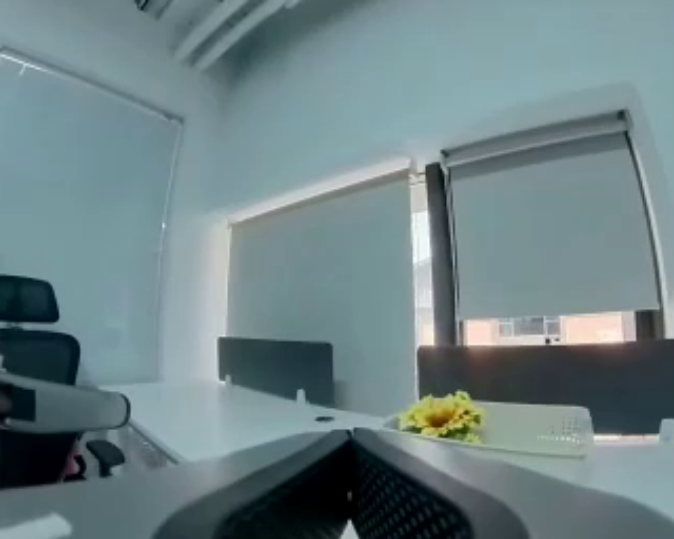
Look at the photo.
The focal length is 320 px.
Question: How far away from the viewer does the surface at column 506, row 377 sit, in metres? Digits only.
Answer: 0.754

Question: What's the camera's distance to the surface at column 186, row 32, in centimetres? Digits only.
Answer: 183.2

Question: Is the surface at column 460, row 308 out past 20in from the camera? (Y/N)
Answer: Y.

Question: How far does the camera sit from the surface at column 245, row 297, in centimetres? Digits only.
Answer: 181.8

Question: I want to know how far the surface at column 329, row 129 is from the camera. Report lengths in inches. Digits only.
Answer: 56.1

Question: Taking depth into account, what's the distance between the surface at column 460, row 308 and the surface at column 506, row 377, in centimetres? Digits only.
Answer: 39.2

